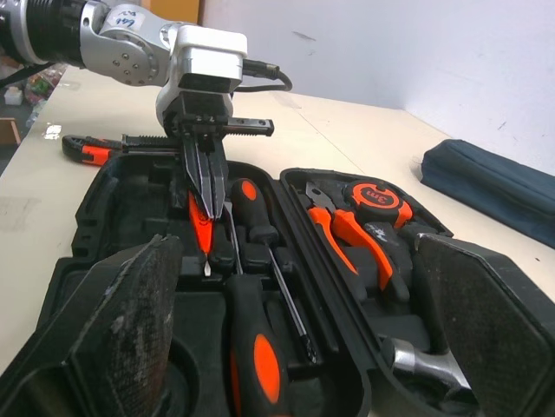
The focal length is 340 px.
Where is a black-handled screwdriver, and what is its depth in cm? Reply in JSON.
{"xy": [249, 204], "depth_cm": 26.8}
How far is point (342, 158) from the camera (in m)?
0.491
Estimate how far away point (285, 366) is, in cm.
16.2
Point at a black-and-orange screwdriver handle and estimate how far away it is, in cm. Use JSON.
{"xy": [257, 362], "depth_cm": 15.4}
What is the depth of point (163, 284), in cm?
8.1
